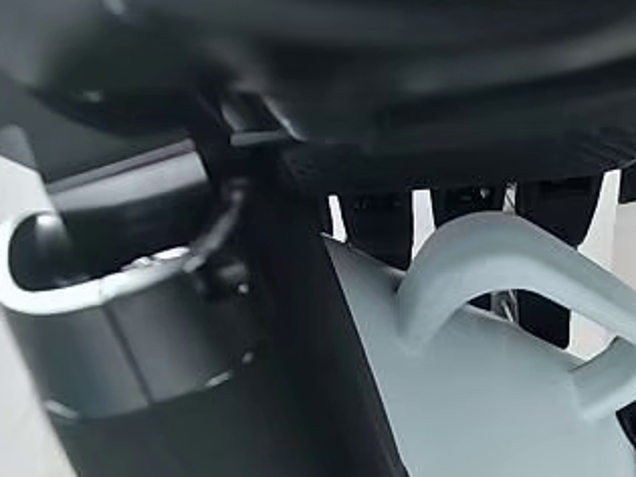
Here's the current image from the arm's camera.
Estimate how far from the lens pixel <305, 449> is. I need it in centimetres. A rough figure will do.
The depth is 6 centimetres.
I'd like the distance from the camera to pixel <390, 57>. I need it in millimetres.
Estimated at 54 millimetres.
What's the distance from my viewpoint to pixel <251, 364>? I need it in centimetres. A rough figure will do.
Estimated at 6 centimetres.
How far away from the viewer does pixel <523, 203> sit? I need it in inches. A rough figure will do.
5 inches from the camera.
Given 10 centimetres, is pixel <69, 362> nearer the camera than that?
Yes.
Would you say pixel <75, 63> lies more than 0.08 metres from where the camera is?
No.
